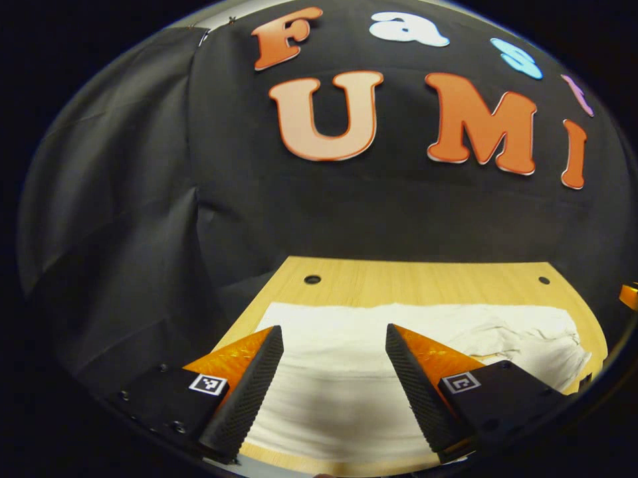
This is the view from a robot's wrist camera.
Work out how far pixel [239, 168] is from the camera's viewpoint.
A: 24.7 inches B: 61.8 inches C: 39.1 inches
A
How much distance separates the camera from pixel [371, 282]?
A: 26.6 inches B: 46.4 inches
A
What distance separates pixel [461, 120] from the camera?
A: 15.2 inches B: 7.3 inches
A
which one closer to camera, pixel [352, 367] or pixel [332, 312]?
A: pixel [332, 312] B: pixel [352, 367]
B
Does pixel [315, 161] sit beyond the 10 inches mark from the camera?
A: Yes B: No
A
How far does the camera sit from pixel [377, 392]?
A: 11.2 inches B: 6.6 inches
A
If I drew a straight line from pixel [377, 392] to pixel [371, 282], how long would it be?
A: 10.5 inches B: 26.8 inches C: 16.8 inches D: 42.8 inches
C
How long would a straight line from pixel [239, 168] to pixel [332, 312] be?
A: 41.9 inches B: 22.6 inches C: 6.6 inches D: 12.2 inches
B
